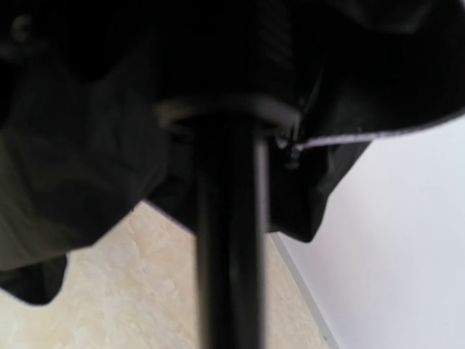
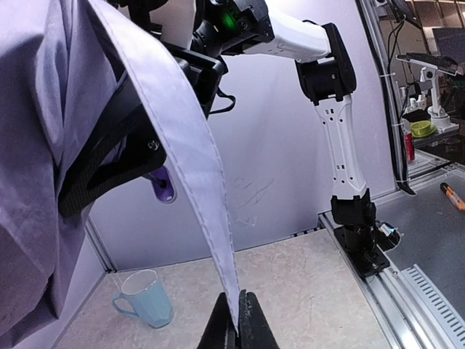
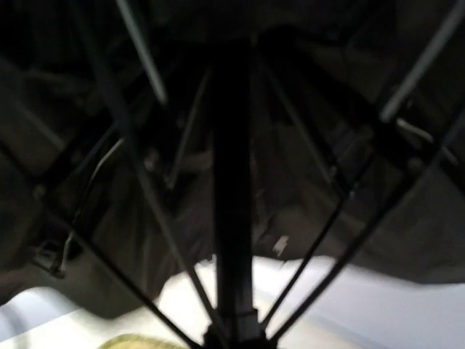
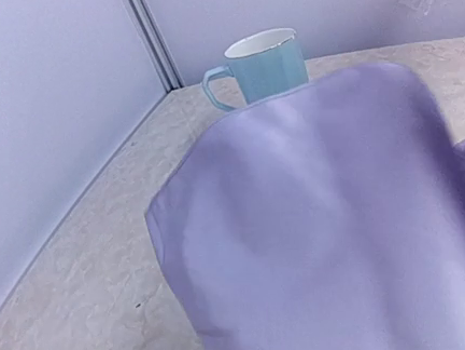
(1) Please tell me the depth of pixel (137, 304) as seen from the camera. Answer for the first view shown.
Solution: Roughly 36.6 cm.
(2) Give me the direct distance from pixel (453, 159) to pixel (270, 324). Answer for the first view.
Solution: 31.5 cm or so.
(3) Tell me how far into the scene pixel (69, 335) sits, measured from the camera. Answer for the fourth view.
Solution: I'd estimate 30.2 cm.
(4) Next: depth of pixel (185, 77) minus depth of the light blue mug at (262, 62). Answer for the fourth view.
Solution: 45.3 cm farther.
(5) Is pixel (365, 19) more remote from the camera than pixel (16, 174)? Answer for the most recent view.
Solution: Yes.
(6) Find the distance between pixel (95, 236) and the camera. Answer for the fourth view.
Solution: It's 42.0 cm away.
